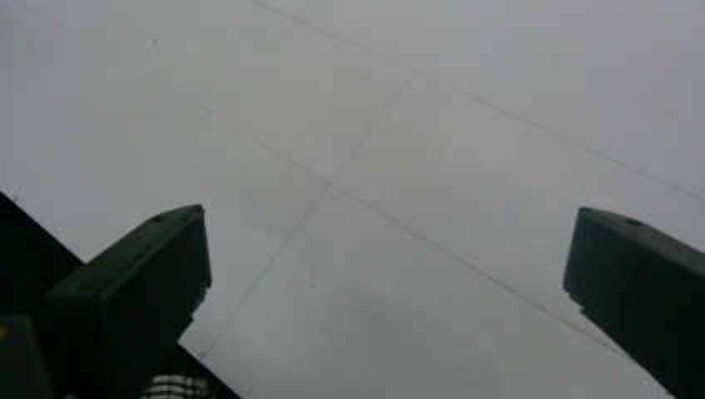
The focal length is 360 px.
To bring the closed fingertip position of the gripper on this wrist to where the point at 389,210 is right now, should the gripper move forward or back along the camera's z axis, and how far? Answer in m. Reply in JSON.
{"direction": "forward", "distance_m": 0.081}

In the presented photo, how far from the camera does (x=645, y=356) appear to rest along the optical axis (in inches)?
2.72

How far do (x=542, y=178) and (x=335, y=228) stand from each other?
0.377 feet

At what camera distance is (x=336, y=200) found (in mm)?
198

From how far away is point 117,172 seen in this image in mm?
216

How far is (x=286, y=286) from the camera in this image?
7.16 inches

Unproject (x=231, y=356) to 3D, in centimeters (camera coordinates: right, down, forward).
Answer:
(-5.7, 7.5, 17.1)

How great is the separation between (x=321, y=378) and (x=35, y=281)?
16.3 centimetres

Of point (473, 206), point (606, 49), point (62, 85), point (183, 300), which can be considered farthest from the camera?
point (62, 85)

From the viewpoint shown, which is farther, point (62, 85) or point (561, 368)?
point (62, 85)

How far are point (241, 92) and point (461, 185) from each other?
0.487 feet

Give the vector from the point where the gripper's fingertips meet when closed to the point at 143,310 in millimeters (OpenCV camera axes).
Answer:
(-46, 13, -48)

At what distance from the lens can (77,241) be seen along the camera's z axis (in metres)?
0.20

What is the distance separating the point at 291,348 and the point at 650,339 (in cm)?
14.0

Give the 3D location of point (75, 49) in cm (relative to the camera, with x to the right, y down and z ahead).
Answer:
(-20.0, -10.8, 25.9)

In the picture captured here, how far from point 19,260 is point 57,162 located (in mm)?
61

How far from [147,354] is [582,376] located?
173mm

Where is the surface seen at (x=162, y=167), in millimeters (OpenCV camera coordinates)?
(-113, -19, 215)

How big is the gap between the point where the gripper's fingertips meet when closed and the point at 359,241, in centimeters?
7.7

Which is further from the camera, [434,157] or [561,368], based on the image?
[434,157]

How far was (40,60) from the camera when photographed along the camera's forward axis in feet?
0.84

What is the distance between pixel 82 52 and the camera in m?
0.26

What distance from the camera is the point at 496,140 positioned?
0.672ft

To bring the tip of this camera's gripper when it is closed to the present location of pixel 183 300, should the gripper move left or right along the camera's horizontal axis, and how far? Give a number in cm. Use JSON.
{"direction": "left", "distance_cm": 4.5}

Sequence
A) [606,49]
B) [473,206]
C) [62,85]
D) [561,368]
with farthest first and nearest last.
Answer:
[62,85] → [606,49] → [473,206] → [561,368]

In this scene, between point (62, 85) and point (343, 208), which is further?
point (62, 85)

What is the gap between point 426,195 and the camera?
195mm
